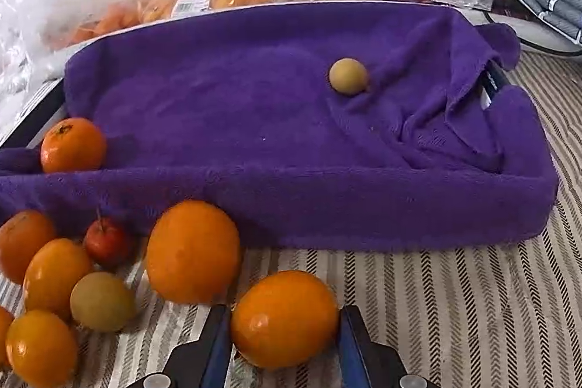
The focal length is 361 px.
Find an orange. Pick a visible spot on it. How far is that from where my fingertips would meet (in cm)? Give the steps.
Where the fingertips would meet: pixel (287, 322), depth ≈ 12.9 cm
Orange: pixel (285, 319), depth ≈ 10.4 cm
Forward = object depth - fingertip depth = 10.4 - 12.9 = -2.5 cm
Right of the fingertips ≈ -0.1 cm
Down from the fingertips ≈ -0.8 cm
Straight-line distance = √(forward² + right² + down²) = √((-2.5)² + (-0.1)² + (-0.8)²) = 2.6 cm
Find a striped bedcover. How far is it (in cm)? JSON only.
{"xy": [540, 351], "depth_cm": 10.6}
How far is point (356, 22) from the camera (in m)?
0.251
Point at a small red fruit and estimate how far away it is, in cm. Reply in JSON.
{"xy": [108, 241], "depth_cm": 15.3}
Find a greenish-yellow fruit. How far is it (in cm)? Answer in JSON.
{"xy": [102, 300], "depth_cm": 12.7}
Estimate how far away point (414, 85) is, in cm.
20.7
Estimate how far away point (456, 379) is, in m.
0.108
